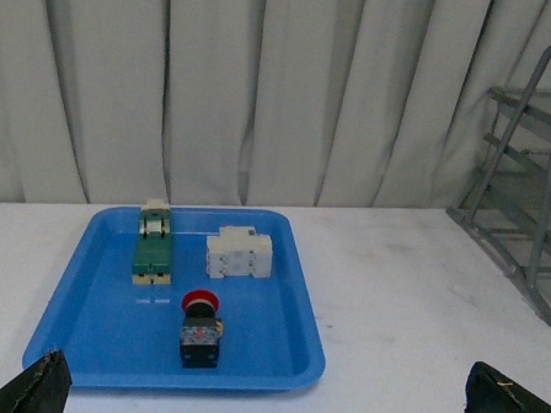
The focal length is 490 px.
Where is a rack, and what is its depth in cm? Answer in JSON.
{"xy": [547, 197], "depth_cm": 52.3}
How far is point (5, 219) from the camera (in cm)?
72.7
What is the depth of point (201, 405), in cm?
42.9
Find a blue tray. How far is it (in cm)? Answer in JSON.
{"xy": [114, 327], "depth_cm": 52.1}
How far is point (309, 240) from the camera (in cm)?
67.8
